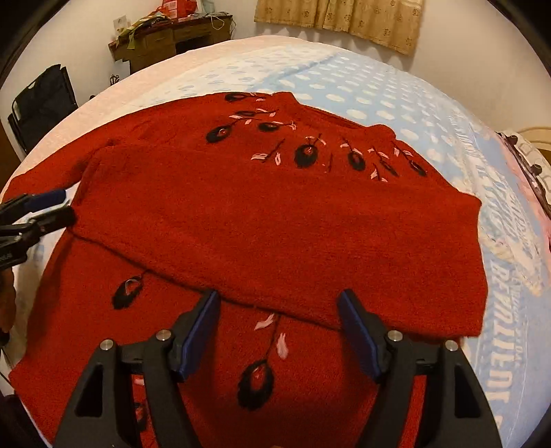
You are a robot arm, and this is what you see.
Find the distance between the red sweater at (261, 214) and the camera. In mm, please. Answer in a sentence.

From where the picture was taken, the red sweater at (261, 214) is about 146 millimeters away.

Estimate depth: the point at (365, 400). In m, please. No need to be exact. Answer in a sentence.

In this image, the depth of the point at (365, 400) is roughly 0.09 meters.

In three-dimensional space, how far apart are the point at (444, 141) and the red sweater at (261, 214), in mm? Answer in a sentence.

The estimated distance from the red sweater at (261, 214) to the point at (444, 141) is 387 millimeters.

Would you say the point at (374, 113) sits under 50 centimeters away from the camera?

yes

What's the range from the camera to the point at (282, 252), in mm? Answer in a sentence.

The point at (282, 252) is at a depth of 132 millimeters.

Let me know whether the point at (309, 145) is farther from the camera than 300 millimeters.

no

